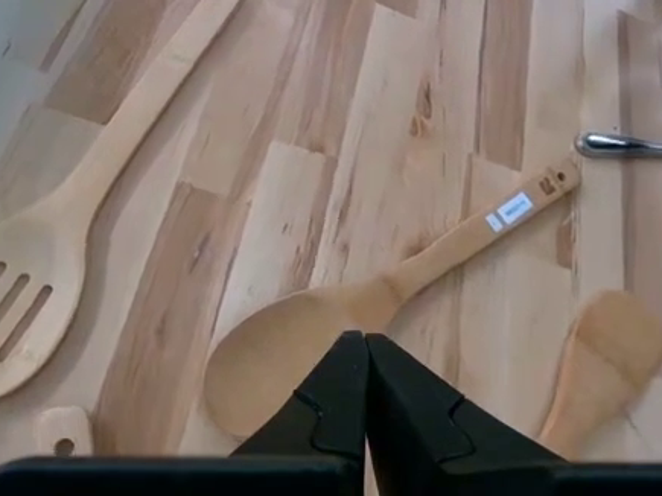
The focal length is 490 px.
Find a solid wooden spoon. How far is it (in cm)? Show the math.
Pixel: (63, 428)
Opposite edges: (35, 431), (90, 431)
Size in pixels = 90 − 35 = 55 px
Actual size ≈ 2.4 cm
Distance = focal length × actual size ÷ size in pixels = 490 × 2.4 ÷ 55 = 21.4 cm
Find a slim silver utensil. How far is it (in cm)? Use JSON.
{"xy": [597, 145], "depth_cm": 38.0}
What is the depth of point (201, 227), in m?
0.275
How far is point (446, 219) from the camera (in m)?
0.322
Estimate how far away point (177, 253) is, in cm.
26.6
